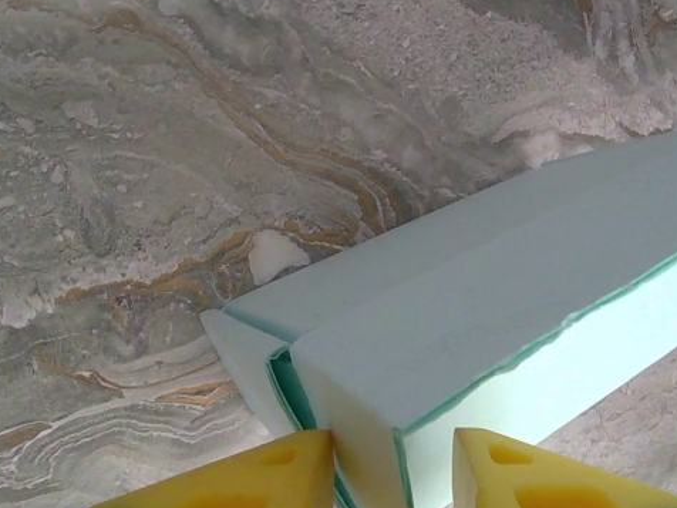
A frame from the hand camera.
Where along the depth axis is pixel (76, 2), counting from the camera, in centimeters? 18.2 centimeters.
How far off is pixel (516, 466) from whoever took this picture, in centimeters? 7.3 centimeters.
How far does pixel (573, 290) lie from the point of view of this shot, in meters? 0.095 meters.
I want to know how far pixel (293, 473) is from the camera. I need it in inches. 2.9 inches.
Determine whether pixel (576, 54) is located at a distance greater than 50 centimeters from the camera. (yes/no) No.
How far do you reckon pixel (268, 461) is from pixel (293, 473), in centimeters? 0.6 centimeters.
